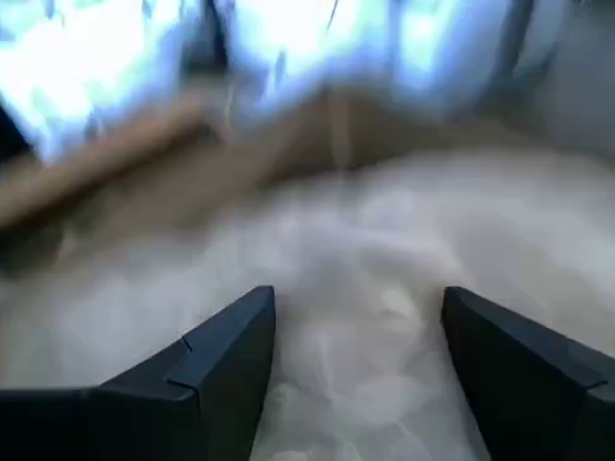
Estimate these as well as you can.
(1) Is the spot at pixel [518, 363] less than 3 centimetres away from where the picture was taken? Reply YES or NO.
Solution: NO
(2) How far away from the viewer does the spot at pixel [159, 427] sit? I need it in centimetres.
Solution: Approximately 4.7 centimetres.
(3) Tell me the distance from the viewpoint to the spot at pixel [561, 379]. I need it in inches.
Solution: That's 2.4 inches.
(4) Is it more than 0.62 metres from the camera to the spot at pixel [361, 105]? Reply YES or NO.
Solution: NO
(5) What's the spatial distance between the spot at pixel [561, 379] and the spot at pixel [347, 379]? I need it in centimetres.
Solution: Straight line: 4.3 centimetres.
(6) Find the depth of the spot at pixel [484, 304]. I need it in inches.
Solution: Close to 3.6 inches.
